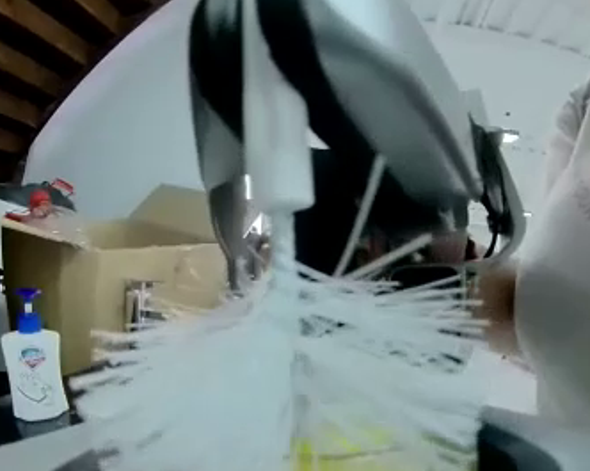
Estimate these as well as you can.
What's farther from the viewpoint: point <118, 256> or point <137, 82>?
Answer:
Comparing point <137, 82> and point <118, 256>, the more distant object is point <137, 82>.
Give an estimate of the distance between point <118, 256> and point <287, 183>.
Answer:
A straight line from point <118, 256> to point <287, 183> would be 0.58 m long.
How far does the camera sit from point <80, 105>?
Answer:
From the lens, point <80, 105> is about 1.50 m away.
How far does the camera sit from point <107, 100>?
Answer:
The range from the camera to point <107, 100> is 1.46 m.
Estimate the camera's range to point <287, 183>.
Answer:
The z-distance from the camera to point <287, 183> is 0.05 m.
